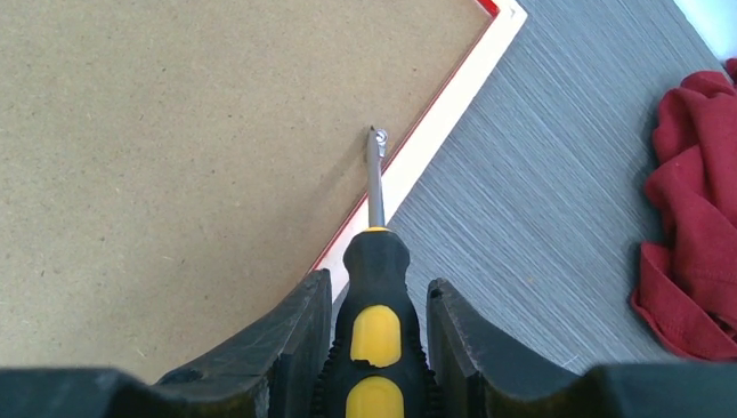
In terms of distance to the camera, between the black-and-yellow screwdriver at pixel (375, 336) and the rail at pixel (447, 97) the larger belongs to the rail.
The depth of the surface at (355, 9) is 26.9 centimetres.
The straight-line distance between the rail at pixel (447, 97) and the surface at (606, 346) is 18.5 centimetres.
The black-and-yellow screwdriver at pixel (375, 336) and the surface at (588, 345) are 23.1 centimetres apart.
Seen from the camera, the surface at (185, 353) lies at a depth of 20.7 centimetres.
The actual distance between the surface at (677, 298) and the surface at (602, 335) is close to 5.0 centimetres.
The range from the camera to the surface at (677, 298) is 29.3 centimetres.
